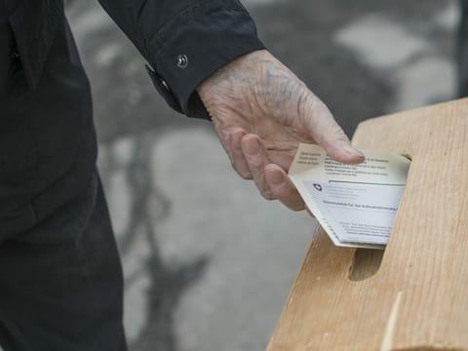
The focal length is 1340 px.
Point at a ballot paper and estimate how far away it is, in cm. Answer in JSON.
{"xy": [351, 194], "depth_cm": 135.0}
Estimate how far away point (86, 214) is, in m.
1.644
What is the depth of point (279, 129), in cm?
142.7
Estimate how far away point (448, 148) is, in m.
1.424
